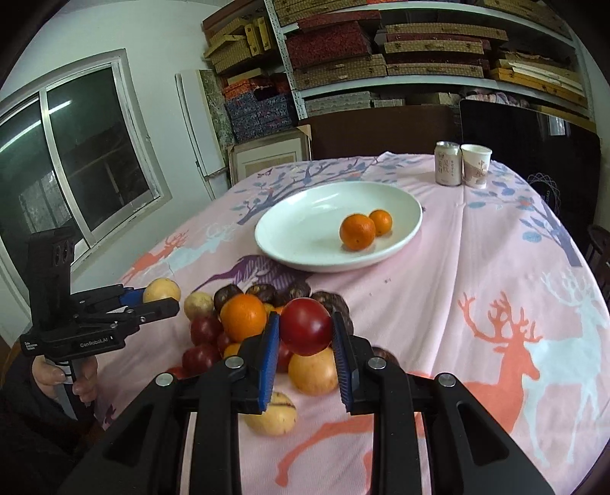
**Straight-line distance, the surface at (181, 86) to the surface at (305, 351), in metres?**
My estimate is 1.763 metres.

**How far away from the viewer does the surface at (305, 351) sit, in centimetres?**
11.4 centimetres from the camera.

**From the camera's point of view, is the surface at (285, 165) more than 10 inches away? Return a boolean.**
True

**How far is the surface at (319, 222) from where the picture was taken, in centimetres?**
The surface at (319, 222) sits about 39.6 centimetres away.

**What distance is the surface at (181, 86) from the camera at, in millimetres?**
Close to 1084 millimetres.

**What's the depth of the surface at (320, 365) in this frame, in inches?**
Roughly 6.6 inches from the viewpoint.

